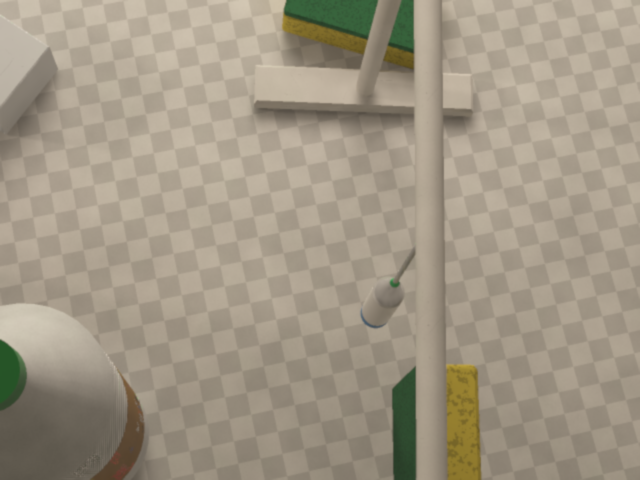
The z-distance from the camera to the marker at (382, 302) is 65.0 cm.
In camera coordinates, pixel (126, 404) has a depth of 60.9 cm.
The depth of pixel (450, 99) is 82.8 cm.
